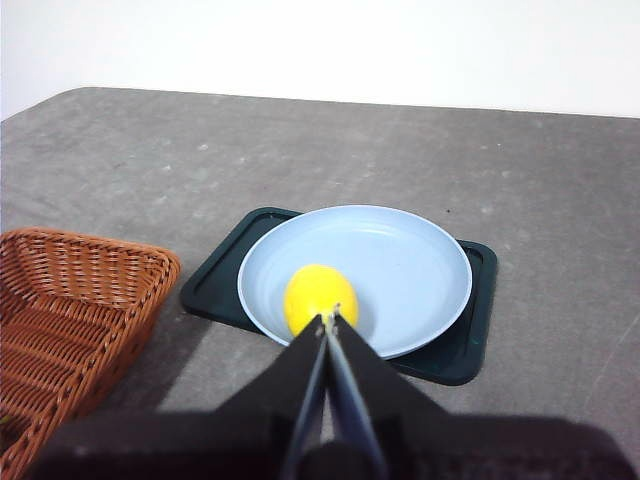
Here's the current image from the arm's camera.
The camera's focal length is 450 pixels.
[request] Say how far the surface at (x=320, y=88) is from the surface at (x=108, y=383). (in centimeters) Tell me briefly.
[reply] Taking depth into account, the surface at (x=320, y=88) and the surface at (x=108, y=383) are 59.8 centimeters apart.
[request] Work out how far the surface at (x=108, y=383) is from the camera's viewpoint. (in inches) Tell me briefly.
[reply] Measured from the camera, the surface at (x=108, y=383) is 12.9 inches away.
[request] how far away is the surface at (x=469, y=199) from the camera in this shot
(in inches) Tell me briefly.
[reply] The z-distance from the camera to the surface at (x=469, y=199) is 20.4 inches.
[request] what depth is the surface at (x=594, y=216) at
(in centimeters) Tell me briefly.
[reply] From the lens, the surface at (x=594, y=216) is about 47.4 centimeters away.
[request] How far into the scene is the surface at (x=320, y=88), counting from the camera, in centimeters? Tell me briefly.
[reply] The estimated depth of the surface at (x=320, y=88) from the camera is 77.8 centimeters.
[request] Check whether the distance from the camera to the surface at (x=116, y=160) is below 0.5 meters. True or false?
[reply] false
